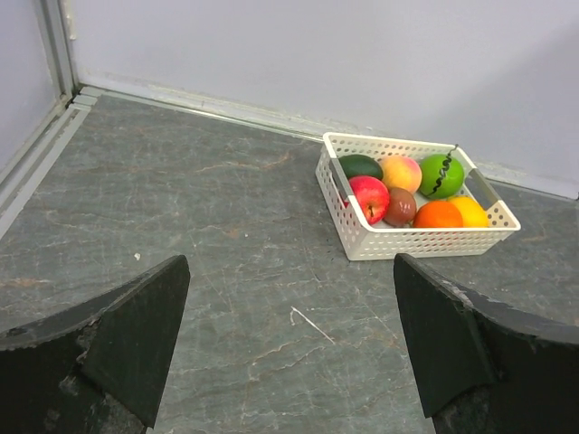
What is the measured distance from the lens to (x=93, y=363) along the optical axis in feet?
0.26

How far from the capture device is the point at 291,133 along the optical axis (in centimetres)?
69.8

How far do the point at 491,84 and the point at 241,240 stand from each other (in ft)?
1.85

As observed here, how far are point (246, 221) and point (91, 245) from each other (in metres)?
0.20

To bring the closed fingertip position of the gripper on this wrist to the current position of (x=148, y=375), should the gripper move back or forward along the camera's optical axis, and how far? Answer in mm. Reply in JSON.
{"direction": "back", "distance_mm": 42}

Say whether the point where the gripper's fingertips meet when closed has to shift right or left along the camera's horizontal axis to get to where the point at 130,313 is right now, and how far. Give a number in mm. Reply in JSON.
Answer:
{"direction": "left", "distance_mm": 43}

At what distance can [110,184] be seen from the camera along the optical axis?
0.49 meters

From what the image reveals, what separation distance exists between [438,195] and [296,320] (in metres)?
0.37

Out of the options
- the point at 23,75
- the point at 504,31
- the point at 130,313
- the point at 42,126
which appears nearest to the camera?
the point at 130,313

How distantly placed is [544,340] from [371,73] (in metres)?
0.66

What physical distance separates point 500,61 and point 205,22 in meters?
0.53

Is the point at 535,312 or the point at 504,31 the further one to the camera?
the point at 504,31

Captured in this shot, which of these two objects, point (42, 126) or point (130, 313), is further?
point (42, 126)

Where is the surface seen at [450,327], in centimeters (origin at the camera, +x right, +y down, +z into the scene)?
(4.2, 3.0, 9.5)

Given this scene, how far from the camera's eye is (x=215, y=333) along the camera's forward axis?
0.40 meters

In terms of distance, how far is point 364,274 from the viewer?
512mm

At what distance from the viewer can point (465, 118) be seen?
724mm

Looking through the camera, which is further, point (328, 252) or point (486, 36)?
point (486, 36)

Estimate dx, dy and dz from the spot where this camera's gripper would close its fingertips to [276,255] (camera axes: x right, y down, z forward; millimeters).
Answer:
(-24, 35, 342)

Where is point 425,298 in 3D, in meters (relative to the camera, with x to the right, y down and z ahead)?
(0.042, 0.026, 0.112)

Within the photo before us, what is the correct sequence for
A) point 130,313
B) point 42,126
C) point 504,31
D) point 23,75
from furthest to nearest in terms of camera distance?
point 504,31 > point 42,126 > point 23,75 > point 130,313

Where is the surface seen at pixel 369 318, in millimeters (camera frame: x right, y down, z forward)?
(98, 135, 465)

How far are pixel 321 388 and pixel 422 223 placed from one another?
0.30 metres

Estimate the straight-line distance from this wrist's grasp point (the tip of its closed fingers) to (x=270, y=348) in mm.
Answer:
286

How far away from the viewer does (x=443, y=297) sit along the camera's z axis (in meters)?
0.10

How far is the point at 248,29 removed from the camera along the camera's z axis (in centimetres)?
59.1

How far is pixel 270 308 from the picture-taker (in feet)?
1.43
